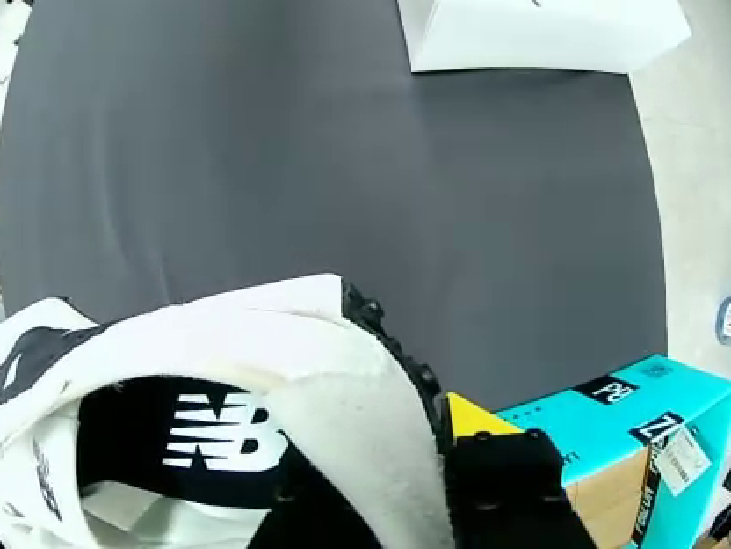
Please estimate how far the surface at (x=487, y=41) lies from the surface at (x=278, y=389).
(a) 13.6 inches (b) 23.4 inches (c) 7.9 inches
a

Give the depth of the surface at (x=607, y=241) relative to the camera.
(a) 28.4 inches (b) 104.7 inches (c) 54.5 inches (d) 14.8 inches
d

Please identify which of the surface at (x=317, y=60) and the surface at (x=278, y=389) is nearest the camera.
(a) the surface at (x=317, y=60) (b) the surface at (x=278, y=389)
b

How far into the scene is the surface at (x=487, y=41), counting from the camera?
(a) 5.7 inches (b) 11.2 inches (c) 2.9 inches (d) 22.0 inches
b

